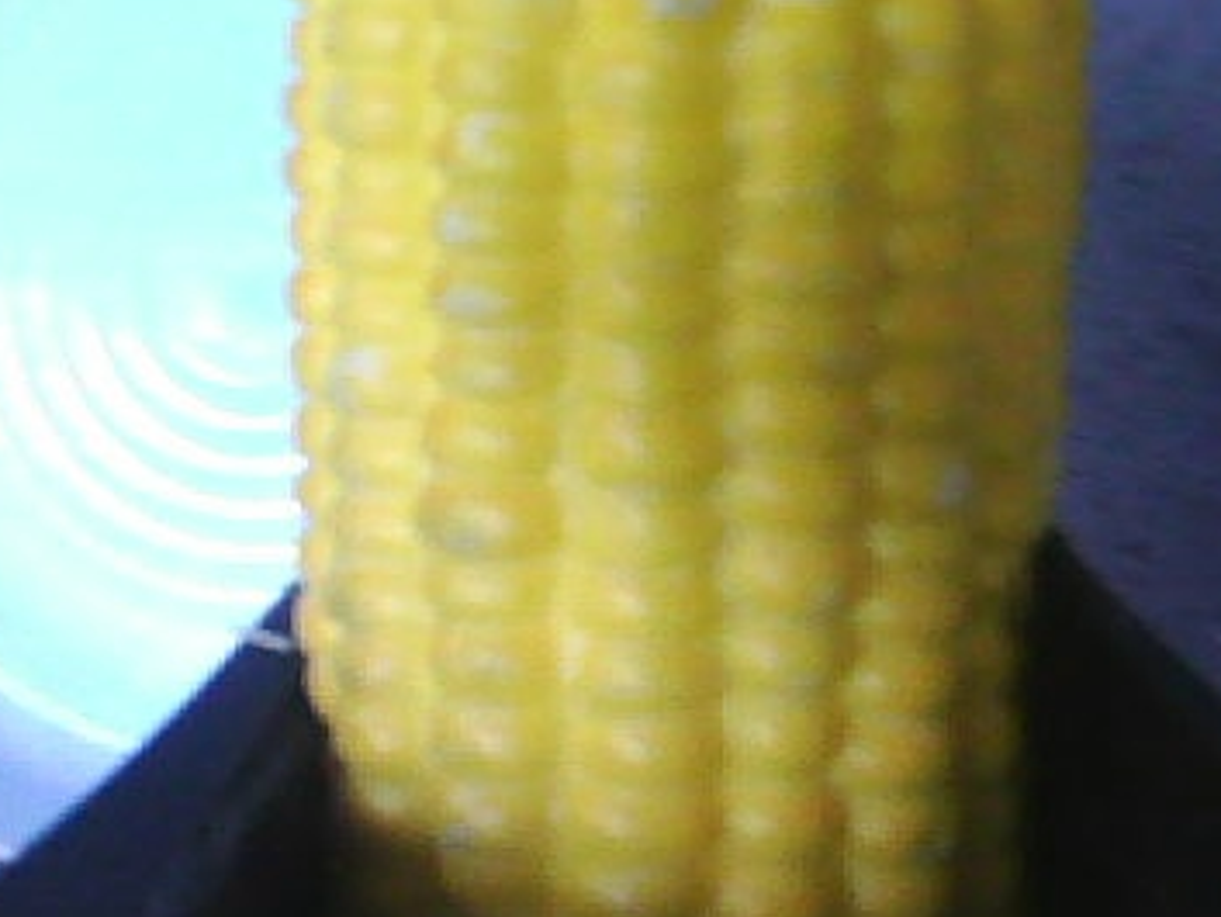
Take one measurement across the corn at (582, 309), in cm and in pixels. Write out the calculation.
Real span ≈ 4.2 cm
Edges: (294, 300), (1062, 325)
Span in the image = √((1062 - 294)² + (325 - 300)²) = 768 px
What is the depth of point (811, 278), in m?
0.08
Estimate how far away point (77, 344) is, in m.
0.28
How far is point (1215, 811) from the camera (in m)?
0.08
